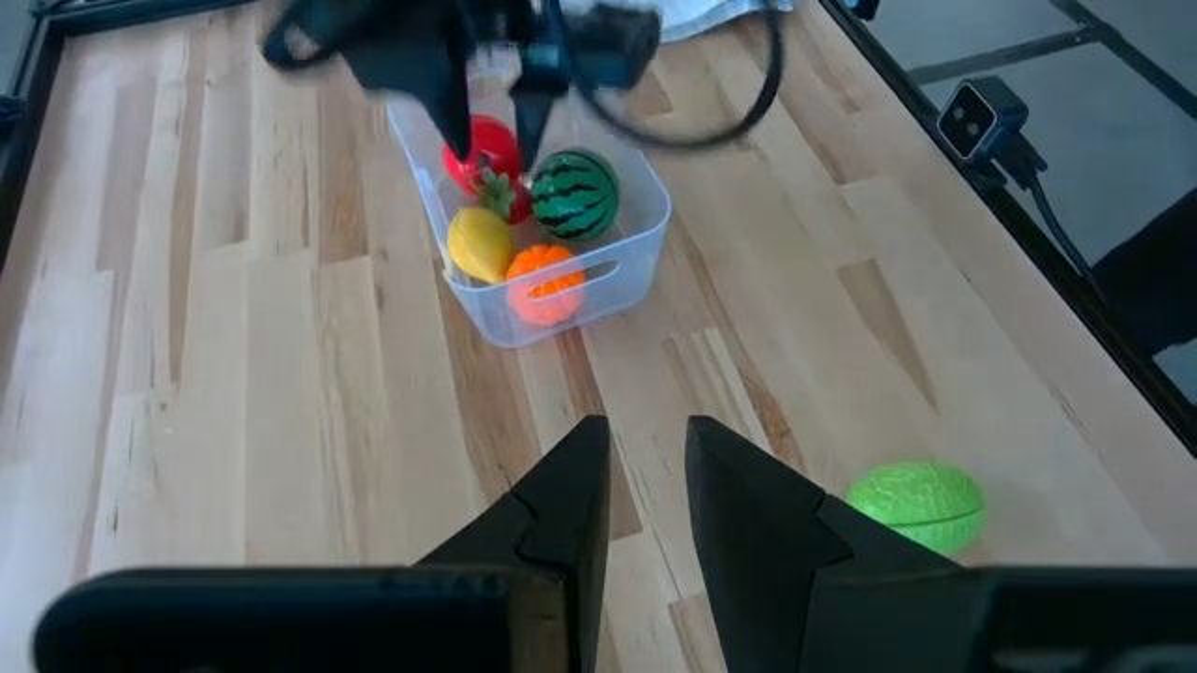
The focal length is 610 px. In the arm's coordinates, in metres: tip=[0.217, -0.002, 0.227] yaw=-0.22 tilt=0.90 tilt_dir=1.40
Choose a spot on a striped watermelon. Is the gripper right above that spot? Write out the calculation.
Striped watermelon: at (575, 187)
Spot straight below the gripper: (652, 622)
Offset right in the picture ≈ -0.041 m
Offset up in the picture ≈ 0.254 m
Picture right, in the arm's axes = (cos(yaw), sin(yaw)) = (cos(-0.22), sin(-0.22)) = (0.976, -0.218)
Picture up, in the arm's axes = (-sin(yaw), cos(yaw)) = (0.218, 0.976)
Move = offset right × picture right + offset up × picture up = -0.041 × (0.976, -0.218) + 0.254 × (0.218, 0.976) = (0.015, 0.257) m
Goal = tip + move = (0.217, -0.002) + (0.015, 0.257) = (0.232, 0.255) m
Length of the move = √(0.015² + 0.257²) = 0.257 m
Lined up (within 0.02 m)? 0.257 ≥ 0.02, so no
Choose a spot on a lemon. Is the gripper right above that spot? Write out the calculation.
Lemon: at (479, 232)
Spot straight below the gripper: (652, 622)
Offset right in the picture ≈ -0.102 m
Offset up in the picture ≈ 0.224 m
Picture right, in the arm's axes = (cos(yaw), sin(yaw)) = (cos(-0.22), sin(-0.22)) = (0.976, -0.218)
Picture up, in the arm's axes = (-sin(yaw), cos(yaw)) = (0.218, 0.976)
Move = offset right × picture right + offset up × picture up = -0.102 × (0.976, -0.218) + 0.224 × (0.218, 0.976) = (-0.051, 0.241) m
Goal = tip + move = (0.217, -0.002) + (-0.051, 0.241) = (0.166, 0.239) m
Length of the move = √((-0.051)² + 0.241²) = 0.246 m
Lined up (within 0.02 m)? 0.246 ≥ 0.02, so no
